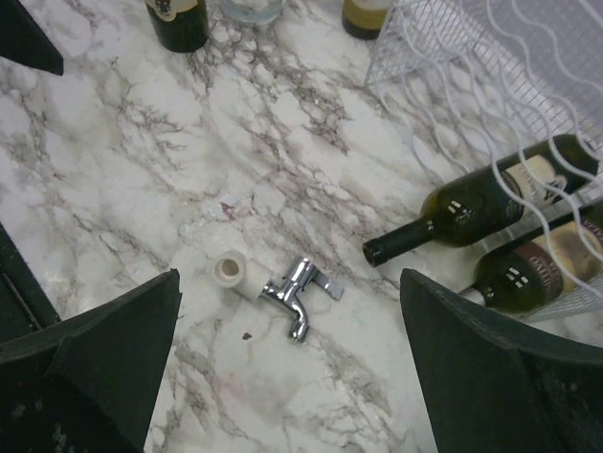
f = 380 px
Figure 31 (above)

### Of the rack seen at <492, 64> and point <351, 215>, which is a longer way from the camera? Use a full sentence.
Between point <351, 215> and the rack seen at <492, 64>, the one that lies farther from the camera is the rack seen at <492, 64>.

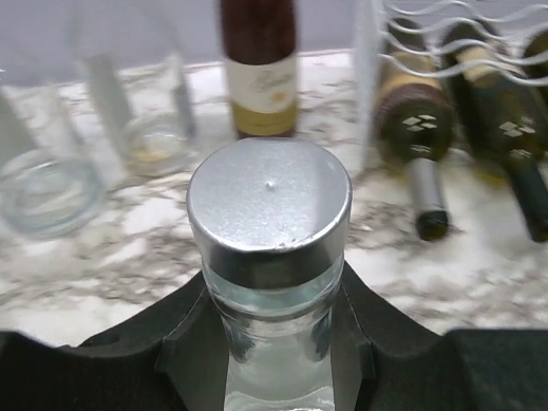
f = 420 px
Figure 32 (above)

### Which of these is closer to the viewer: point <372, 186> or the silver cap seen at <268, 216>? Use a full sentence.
Of the silver cap seen at <268, 216> and point <372, 186>, the one nearer the lens is the silver cap seen at <268, 216>.

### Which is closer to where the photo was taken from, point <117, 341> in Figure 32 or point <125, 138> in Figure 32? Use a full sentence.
Of point <117, 341> in Figure 32 and point <125, 138> in Figure 32, the one in front from the camera's view is point <117, 341> in Figure 32.

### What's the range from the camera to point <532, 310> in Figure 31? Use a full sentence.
The distance between the lens and point <532, 310> in Figure 31 is 385 millimeters.

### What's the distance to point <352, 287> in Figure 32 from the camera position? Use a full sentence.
The z-distance from the camera to point <352, 287> in Figure 32 is 106 millimeters.

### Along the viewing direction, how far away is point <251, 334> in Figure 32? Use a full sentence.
In camera coordinates, point <251, 334> in Figure 32 has a depth of 110 millimeters.

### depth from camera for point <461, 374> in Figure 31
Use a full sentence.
From where the picture was taken, point <461, 374> in Figure 31 is about 89 millimeters away.

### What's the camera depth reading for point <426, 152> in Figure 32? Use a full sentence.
The image puts point <426, 152> in Figure 32 at a depth of 354 millimeters.

